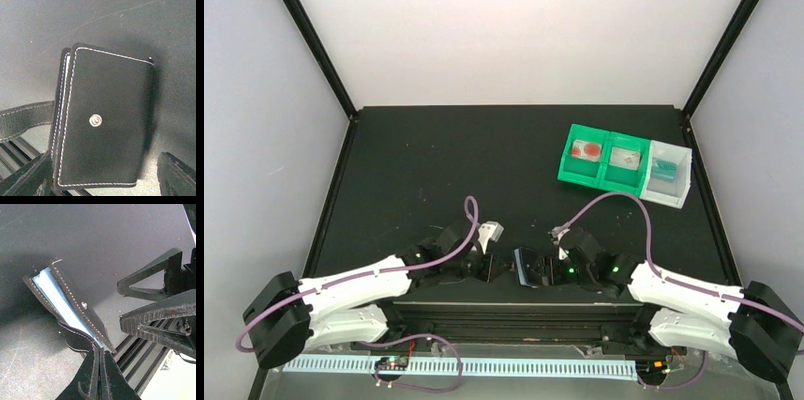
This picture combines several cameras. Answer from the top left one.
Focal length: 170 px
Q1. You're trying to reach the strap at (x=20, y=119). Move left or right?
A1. Left

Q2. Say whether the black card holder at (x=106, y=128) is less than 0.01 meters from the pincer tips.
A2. No

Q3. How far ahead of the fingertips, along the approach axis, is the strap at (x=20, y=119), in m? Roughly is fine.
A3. 0.03 meters

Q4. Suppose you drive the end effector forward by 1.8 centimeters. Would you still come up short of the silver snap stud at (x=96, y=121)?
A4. Yes

